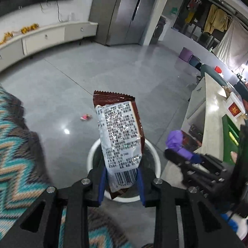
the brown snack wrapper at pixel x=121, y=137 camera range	0.105 metres
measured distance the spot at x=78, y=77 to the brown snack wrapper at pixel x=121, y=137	1.039 metres
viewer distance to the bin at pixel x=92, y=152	0.352 metres
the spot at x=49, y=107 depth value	0.695 metres
